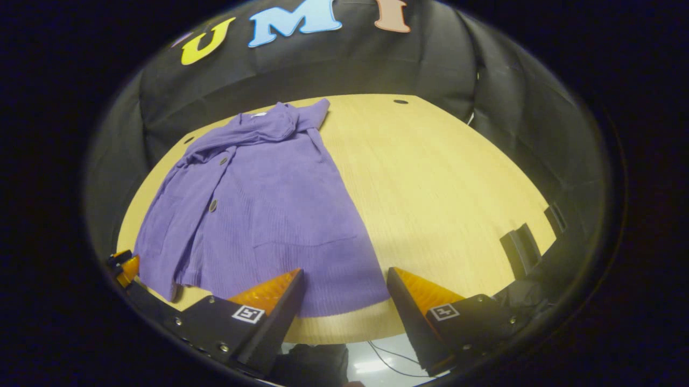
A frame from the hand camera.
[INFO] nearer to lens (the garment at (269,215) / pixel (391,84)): the garment at (269,215)
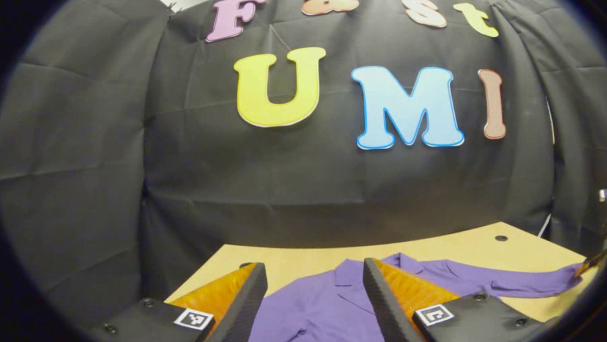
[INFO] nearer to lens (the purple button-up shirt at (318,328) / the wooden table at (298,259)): the purple button-up shirt
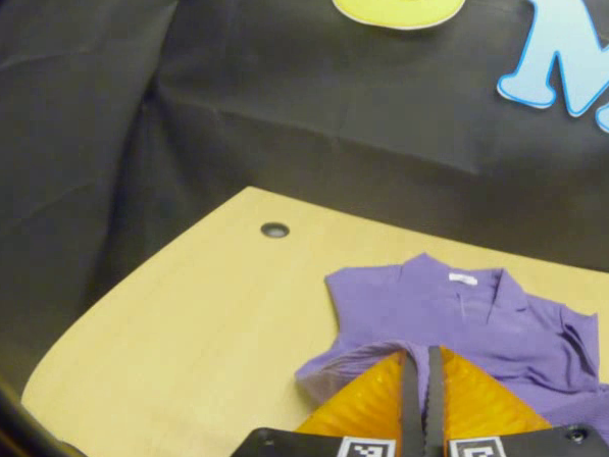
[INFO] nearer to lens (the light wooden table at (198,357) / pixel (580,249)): the light wooden table at (198,357)
